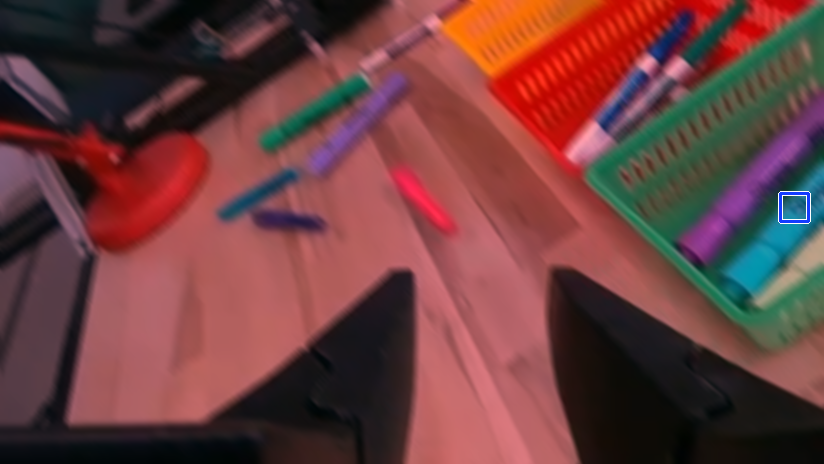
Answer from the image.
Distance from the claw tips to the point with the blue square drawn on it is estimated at 22.9cm.
